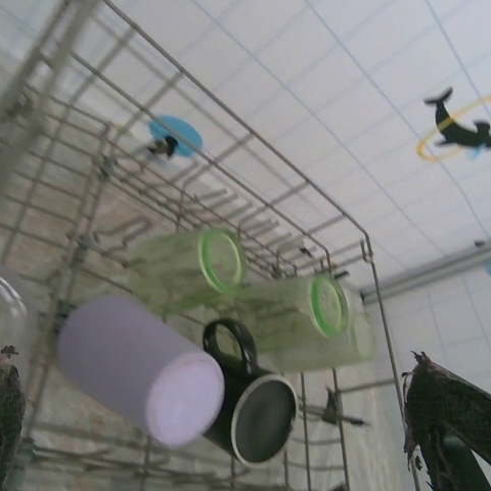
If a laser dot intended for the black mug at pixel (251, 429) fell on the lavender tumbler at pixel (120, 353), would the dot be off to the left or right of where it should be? left
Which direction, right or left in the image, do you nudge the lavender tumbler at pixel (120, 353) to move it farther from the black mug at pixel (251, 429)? left
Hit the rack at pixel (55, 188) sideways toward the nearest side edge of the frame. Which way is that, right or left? left
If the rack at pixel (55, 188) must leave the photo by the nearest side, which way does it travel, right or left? left
